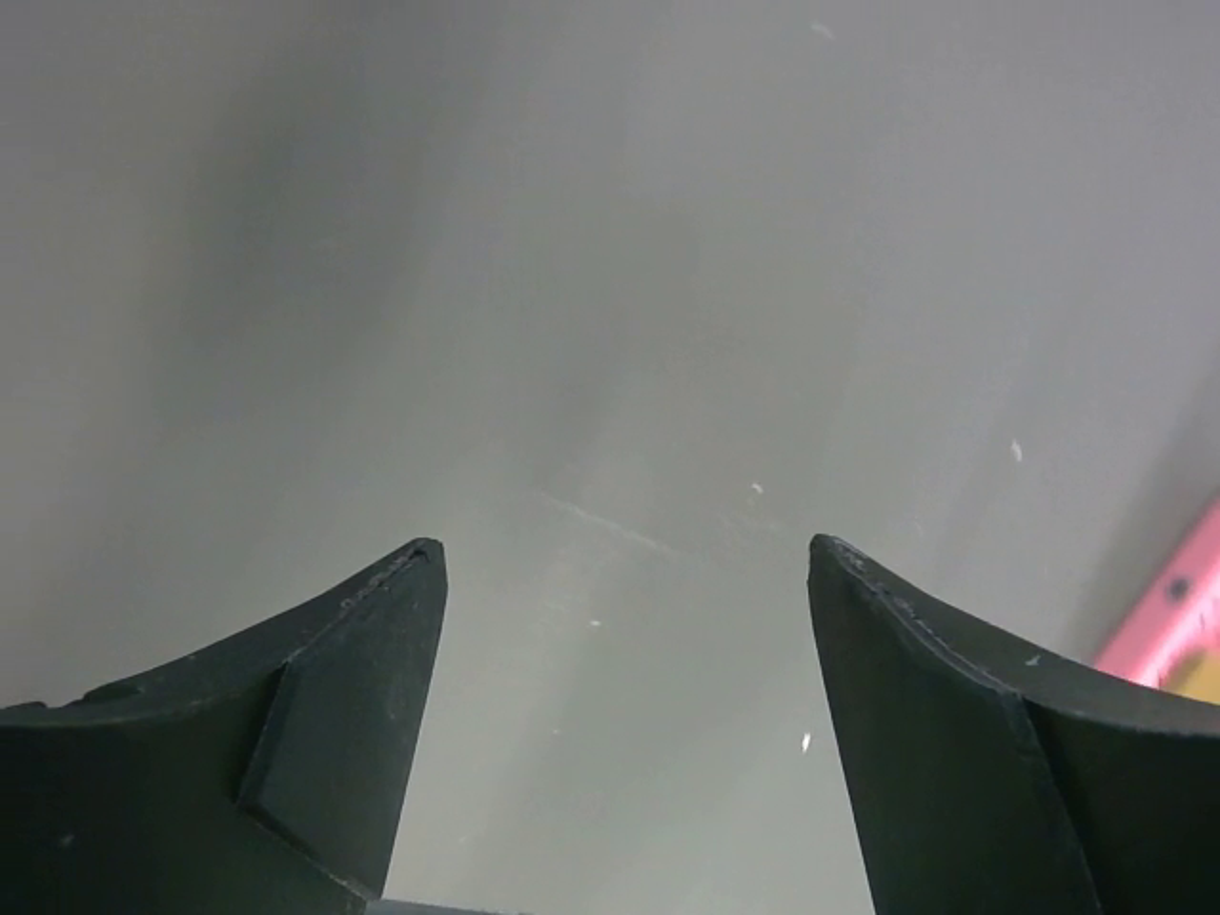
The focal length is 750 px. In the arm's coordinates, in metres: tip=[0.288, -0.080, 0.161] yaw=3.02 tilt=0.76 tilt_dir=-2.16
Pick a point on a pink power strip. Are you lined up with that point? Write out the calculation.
Pink power strip: pixel (1171, 624)
Where the gripper would land, going straight down: (476, 436)
Error right in the image ≈ 0.395 m
Error up in the image ≈ -0.136 m
Image right, in the arm's axes = (cos(yaw), sin(yaw)) = (cos(3.02), sin(3.02)) = (-0.993, 0.121)
Image up, in the arm's axes = (-sin(yaw), cos(yaw)) = (-0.121, -0.993)
Move = error right · image right + error up · image up = 0.395 · (-0.993, 0.121) + (-0.136) · (-0.121, -0.993) = (-0.376, 0.183) m
Target = tip + move = (0.288, -0.080) + (-0.376, 0.183) = (-0.088, 0.103) m
Distance to move = √((-0.376)² + 0.183²) = 0.418 m
Lined up (within 0.02 m)? 0.418 ≥ 0.02, so no
